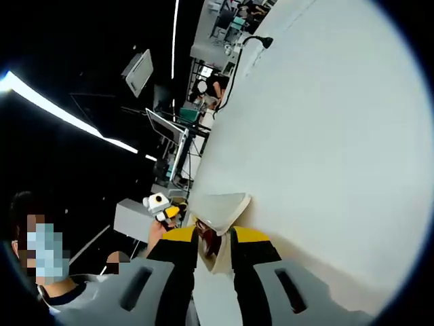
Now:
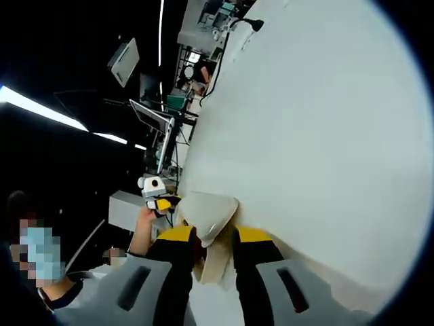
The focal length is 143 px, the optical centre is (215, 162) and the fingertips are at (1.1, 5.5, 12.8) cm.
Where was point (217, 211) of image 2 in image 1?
[228, 208]
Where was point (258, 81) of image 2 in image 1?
[269, 94]
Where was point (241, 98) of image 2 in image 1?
[253, 109]
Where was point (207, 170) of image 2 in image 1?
[221, 174]
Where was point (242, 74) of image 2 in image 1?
[254, 88]
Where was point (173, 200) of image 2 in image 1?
[182, 207]
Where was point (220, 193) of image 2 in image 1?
[231, 193]
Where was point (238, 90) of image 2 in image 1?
[250, 102]
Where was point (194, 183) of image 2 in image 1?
[206, 187]
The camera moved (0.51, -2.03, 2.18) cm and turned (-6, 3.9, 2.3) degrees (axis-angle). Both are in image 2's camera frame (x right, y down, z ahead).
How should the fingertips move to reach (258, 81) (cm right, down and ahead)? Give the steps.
Same point in image 1: (269, 94)
Lens distortion: too large to triangulate
Depth by eye ≈ 16.8 cm
Right of the camera ≈ 6.0 cm
Down from the camera ≈ -11.1 cm
Offset = (right, down, depth) − fingertips = (6.0, -11.1, 16.8) − (1.1, 5.5, 12.8) = (4.9, -16.6, 4.0) cm
Between the fingers? no
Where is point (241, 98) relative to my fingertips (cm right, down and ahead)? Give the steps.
Same point in image 1: (253, 109)
Lens distortion: small
Corrected for the turn = (253, 109) rotated by (6, -3.9, -2.3) degrees = (242, 91)
Shift in y = 91 − 98 = -7 px, too small to triangulate
Depth by eye ≈ 21.3 cm
Right of the camera ≈ 4.2 cm
Down from the camera ≈ -10.3 cm
Offset = (right, down, depth) − fingertips = (4.2, -10.3, 21.3) − (1.1, 5.5, 12.8) = (3.1, -15.8, 8.5) cm
Between the fingers? no
